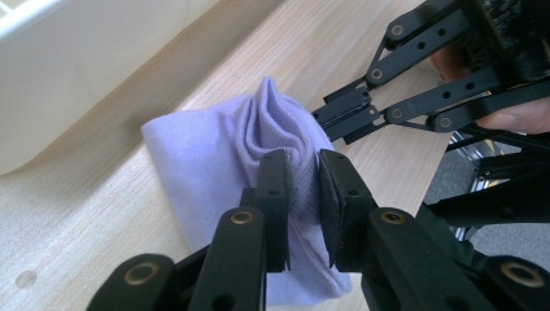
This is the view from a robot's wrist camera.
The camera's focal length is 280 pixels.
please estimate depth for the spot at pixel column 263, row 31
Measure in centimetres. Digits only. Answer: 17.2
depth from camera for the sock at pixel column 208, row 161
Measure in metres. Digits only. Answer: 0.123
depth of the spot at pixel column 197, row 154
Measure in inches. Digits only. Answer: 4.8
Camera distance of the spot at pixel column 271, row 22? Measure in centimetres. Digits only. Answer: 17.5
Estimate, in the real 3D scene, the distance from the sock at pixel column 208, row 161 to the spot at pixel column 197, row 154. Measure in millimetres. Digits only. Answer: 5
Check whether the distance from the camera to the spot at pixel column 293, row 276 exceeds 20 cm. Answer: no
